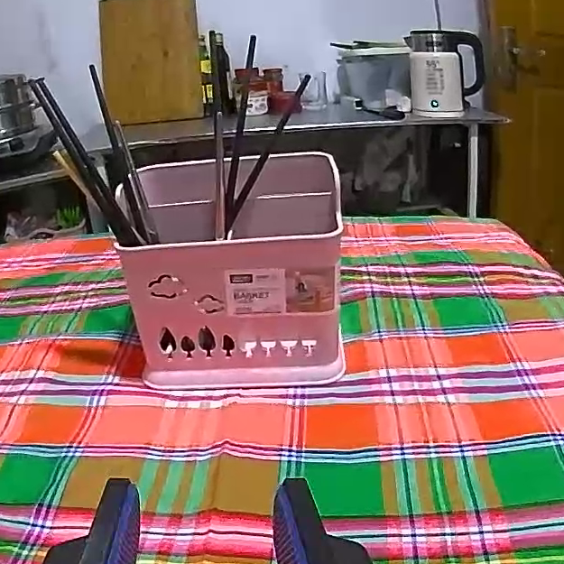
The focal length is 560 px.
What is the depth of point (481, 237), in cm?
58.1
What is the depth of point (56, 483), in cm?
33.0
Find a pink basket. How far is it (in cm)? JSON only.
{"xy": [248, 308], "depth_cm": 36.7}
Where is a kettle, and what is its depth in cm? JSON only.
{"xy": [439, 91], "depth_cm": 123.7}
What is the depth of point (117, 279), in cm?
56.6
